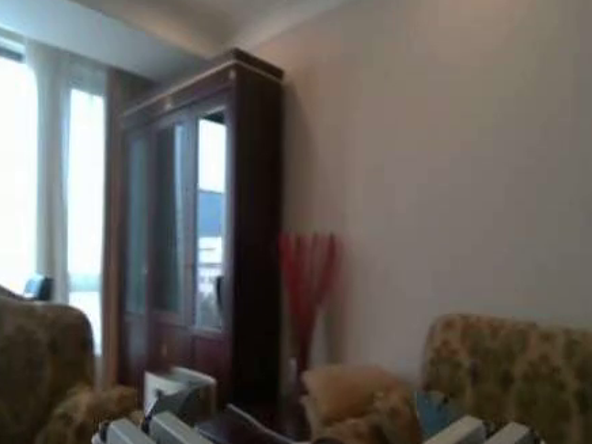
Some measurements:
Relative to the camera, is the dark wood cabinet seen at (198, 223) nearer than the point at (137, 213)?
yes
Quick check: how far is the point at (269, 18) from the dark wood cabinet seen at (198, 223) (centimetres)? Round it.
124 centimetres
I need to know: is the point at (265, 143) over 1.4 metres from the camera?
yes
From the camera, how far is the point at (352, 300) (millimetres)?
2592 millimetres
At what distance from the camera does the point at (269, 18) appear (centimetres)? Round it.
329 centimetres
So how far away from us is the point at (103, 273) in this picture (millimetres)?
3811 millimetres
